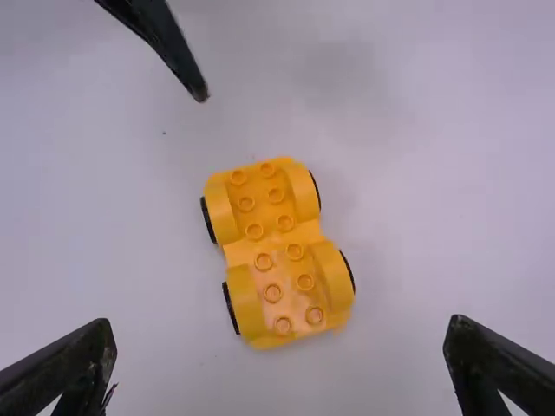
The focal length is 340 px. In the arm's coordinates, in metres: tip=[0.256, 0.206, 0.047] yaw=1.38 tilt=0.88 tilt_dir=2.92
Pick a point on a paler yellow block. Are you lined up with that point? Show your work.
Paler yellow block: at (290, 285)
Spot straight below the gripper: (276, 348)
Offset right in the picture ≈ 0.006 m
Offset up in the picture ≈ 0.029 m
Picture right, in the arm's axes = (cos(yaw), sin(yaw)) = (cos(1.38), sin(1.38)) = (0.190, 0.982)
Picture up, in the arm's axes = (-sin(yaw), cos(yaw)) = (-0.982, 0.190)
Move = offset right × picture right + offset up × picture up = 0.006 × (0.190, 0.982) + 0.029 × (-0.982, 0.190) = (-0.027, 0.011) m
Target = tip + move = (0.256, 0.206) + (-0.027, 0.011) = (0.229, 0.217) m
Distance to move = √((-0.027)² + 0.011²) = 0.029 m
Lined up (within 0.02 m)? 0.029 ≥ 0.02, so no
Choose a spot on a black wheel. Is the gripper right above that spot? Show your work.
Black wheel: at (203, 201)
Spot straight below the gripper: (276, 348)
Offset right in the picture ≈ -0.040 m
Offset up in the picture ≈ 0.073 m
Picture right, in the arm's axes = (cos(yaw), sin(yaw)) = (cos(1.38), sin(1.38)) = (0.190, 0.982)
Picture up, in the arm's axes = (-sin(yaw), cos(yaw)) = (-0.982, 0.190)
Move = offset right × picture right + offset up × picture up = -0.040 × (0.190, 0.982) + 0.073 × (-0.982, 0.190) = (-0.079, -0.025) m
Target = tip + move = (0.256, 0.206) + (-0.079, -0.025) = (0.177, 0.181) m
Distance to move = √((-0.079)² + (-0.025)²) = 0.083 m
Lined up (within 0.02 m)? 0.083 ≥ 0.02, so no
